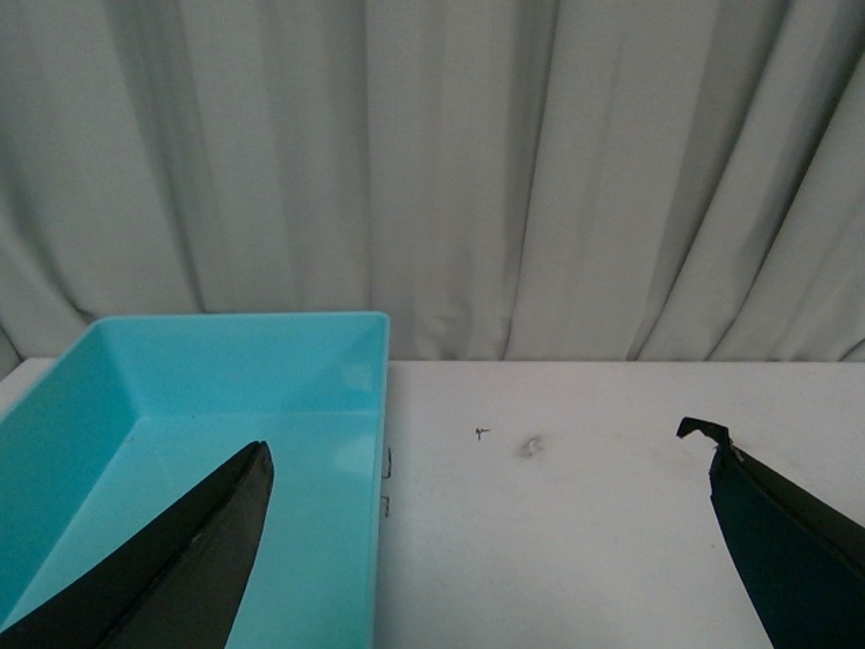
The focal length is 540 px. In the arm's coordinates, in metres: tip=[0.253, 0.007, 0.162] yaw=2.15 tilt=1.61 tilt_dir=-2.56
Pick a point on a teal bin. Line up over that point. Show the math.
Teal bin: at (203, 406)
Going straight down, the gripper lands: below the image
Gap right in the image ≈ -0.207 m
Gap up in the image ≈ 0.316 m
Image right, in the arm's axes = (cos(yaw), sin(yaw)) = (cos(2.15), sin(2.15)) = (-0.547, 0.837)
Image up, in the arm's axes = (-sin(yaw), cos(yaw)) = (-0.837, -0.547)
Move = gap right × image right + gap up × image up = -0.207 × (-0.547, 0.837) + 0.316 × (-0.837, -0.547) = (-0.151, -0.346) m
New position = tip + move = (0.253, 0.007) + (-0.151, -0.346) = (0.102, -0.339) m
Length of the move = √((-0.151)² + (-0.346)²) = 0.378 m
Lined up before the move (within 0.02 m)? 0.378 ≥ 0.02, so no
